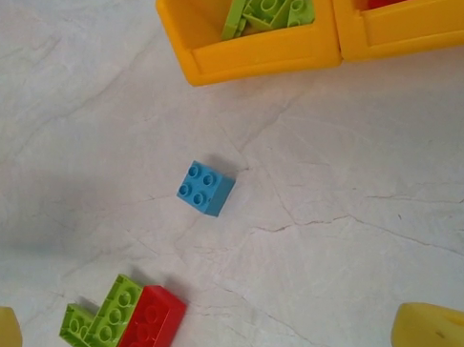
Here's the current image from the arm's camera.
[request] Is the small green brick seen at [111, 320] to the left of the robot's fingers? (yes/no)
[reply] Yes.
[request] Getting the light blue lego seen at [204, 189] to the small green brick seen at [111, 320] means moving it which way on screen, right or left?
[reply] left
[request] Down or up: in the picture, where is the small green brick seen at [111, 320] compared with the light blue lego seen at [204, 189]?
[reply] down
